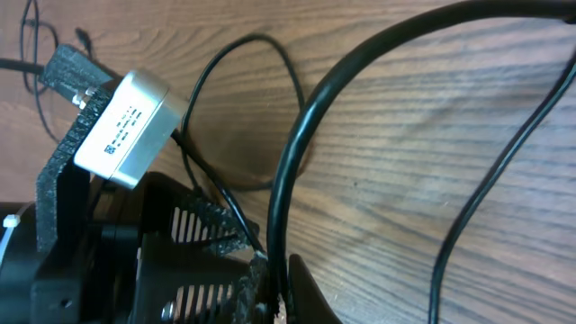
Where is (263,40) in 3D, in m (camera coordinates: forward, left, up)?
(0.236, 0.018, 0.097)

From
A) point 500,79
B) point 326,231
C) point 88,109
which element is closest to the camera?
point 88,109

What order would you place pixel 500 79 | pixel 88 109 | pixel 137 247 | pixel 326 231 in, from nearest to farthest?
pixel 88 109 < pixel 137 247 < pixel 500 79 < pixel 326 231

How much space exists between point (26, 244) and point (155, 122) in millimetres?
70

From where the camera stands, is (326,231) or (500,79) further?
(326,231)

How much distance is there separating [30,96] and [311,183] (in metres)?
0.54

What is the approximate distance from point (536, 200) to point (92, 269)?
0.20 m

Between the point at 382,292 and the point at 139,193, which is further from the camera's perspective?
the point at 382,292

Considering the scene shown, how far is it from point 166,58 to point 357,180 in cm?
23.6

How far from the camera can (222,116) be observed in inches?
10.02

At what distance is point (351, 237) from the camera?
0.19 m

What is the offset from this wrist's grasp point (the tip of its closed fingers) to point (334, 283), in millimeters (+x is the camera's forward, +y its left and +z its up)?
(100, -33, -47)

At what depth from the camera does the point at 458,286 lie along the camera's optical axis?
0.517 feet

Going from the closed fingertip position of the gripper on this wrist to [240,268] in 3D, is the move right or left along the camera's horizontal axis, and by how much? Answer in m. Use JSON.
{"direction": "left", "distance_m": 0.021}

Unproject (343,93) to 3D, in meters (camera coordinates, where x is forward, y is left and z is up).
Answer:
(0.198, -0.039, 0.046)

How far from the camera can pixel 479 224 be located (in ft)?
0.51

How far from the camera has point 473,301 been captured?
15.4 cm

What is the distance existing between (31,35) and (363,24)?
591mm

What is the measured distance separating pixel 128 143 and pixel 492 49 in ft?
0.61

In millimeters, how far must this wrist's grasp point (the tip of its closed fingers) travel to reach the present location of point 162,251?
55

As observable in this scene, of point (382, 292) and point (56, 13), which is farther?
point (56, 13)

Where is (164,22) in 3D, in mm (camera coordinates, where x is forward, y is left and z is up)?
(307, 128, 146)

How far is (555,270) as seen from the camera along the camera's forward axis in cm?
13.8

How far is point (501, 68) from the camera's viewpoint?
0.15 metres

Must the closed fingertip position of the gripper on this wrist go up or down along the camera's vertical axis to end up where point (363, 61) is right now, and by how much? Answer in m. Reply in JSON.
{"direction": "up", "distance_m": 0.061}

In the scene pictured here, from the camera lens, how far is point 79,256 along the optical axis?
0.357 ft

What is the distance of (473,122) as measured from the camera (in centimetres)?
15.8
